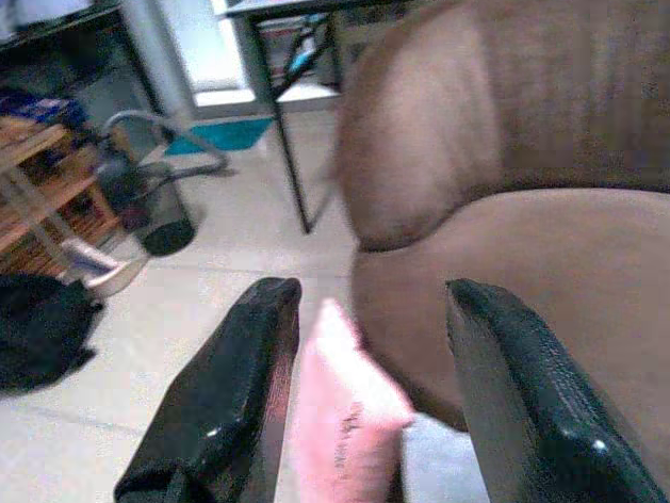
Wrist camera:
<question>I want the depth gap: how far behind pixel (529, 352) is pixel (497, 207)? Measure in cm. Format: JSON</question>
<answer>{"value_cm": 73.3}</answer>
<question>Answer this for the image: pixel (544, 276) closer to the camera than pixel (355, 281)? Format: JSON</question>
<answer>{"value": true}</answer>
<question>So which is further, pixel (383, 402) or pixel (421, 17)? Format: JSON</question>
<answer>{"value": "pixel (421, 17)"}</answer>
<question>How much distance separates the camera from pixel (417, 197)? Measure in cm. Format: JSON</question>
<answer>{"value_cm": 71.4}</answer>
